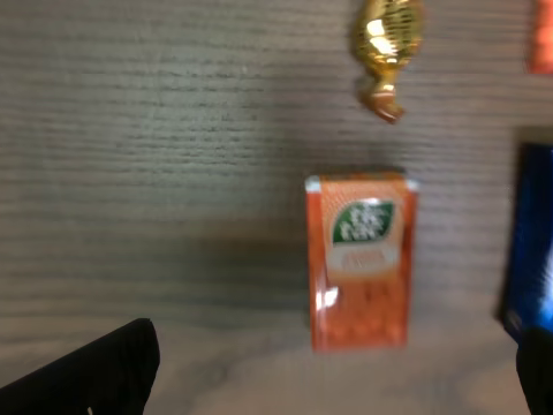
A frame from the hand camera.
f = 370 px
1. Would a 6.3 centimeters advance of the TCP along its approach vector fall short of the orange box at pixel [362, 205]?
No.
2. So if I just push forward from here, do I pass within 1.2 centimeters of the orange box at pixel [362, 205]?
No.
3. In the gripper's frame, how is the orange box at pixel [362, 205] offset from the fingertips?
0.8 centimeters right / 2.1 centimeters up / 4.1 centimeters forward.
